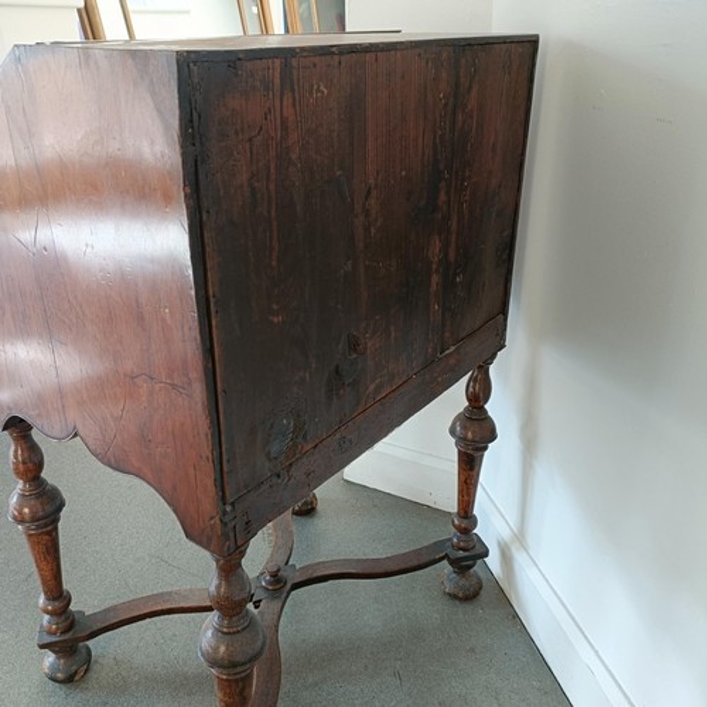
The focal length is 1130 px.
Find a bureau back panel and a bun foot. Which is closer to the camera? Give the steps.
Bureau back panel: at (351, 228), depth ≈ 129.2 cm
Bun foot: at (67, 663), depth ≈ 183.2 cm
Comparison: 129.2 < 183.2
Answer: bureau back panel
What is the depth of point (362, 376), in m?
1.389
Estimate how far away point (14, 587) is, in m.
2.060
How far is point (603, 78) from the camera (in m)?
1.542
